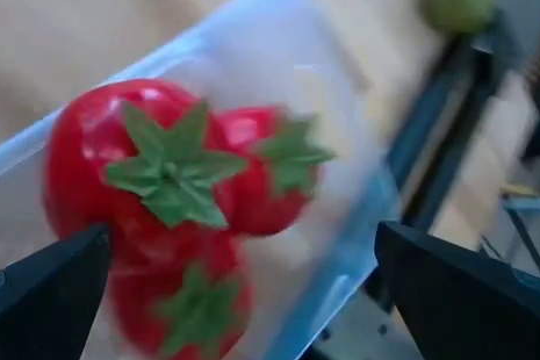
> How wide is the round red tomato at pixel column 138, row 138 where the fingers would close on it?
6.9 cm
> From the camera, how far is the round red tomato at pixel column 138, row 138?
12.8 cm
